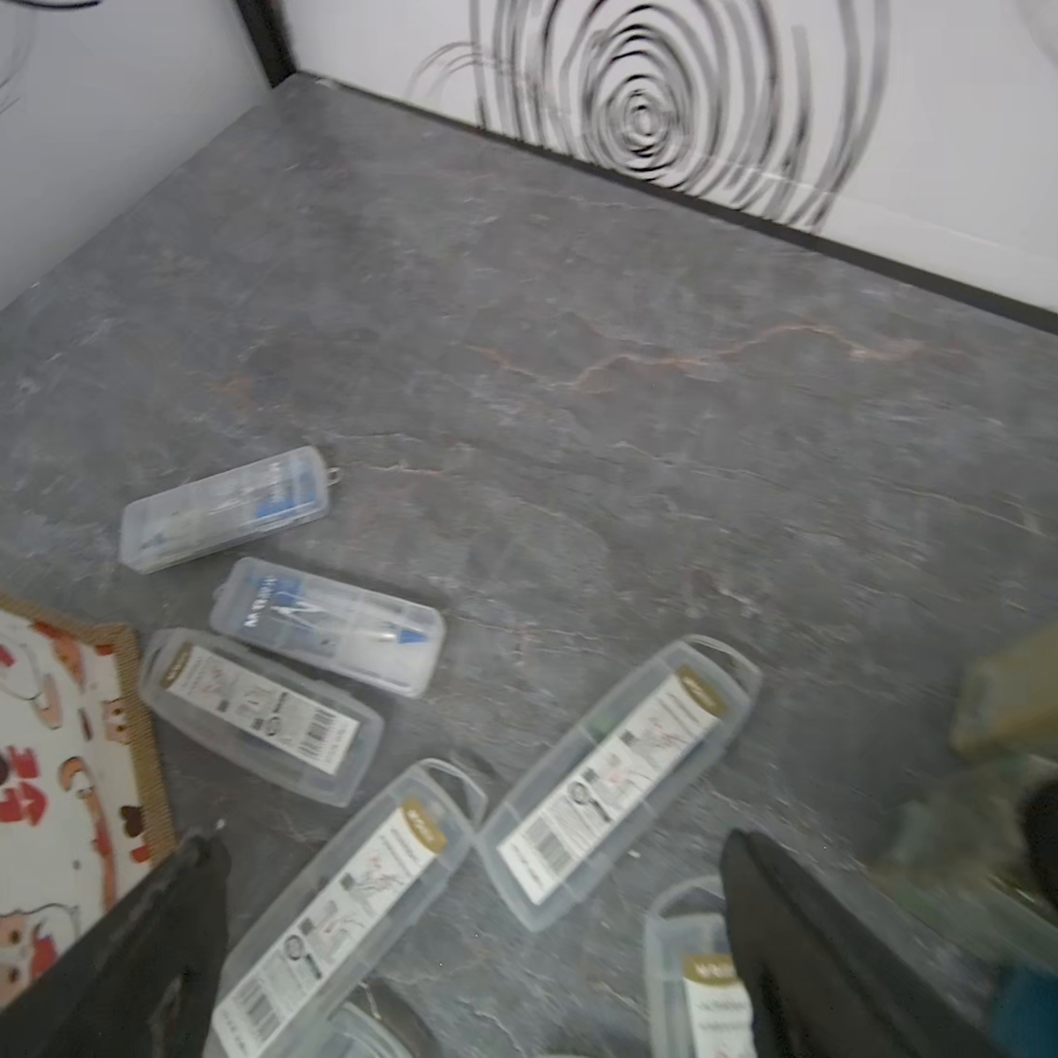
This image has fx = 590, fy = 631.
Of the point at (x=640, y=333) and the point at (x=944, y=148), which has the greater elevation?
the point at (x=944, y=148)
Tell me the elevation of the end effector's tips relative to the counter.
0.183 m
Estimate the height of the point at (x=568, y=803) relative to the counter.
0.018 m
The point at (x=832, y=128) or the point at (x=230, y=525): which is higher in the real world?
the point at (x=832, y=128)
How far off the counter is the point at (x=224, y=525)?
0.018 m
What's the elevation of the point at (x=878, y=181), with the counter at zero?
0.018 m
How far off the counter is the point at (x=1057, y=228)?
0.022 m
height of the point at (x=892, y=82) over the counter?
0.067 m
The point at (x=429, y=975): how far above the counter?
0.000 m
